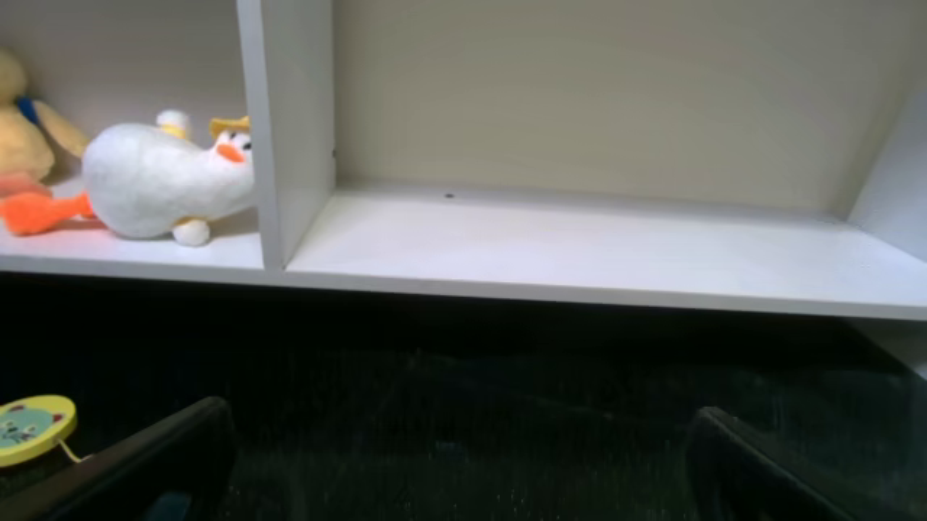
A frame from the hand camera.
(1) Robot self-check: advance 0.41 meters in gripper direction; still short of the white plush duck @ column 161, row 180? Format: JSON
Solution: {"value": false}
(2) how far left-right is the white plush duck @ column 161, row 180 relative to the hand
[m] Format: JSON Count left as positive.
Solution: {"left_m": 0.203}
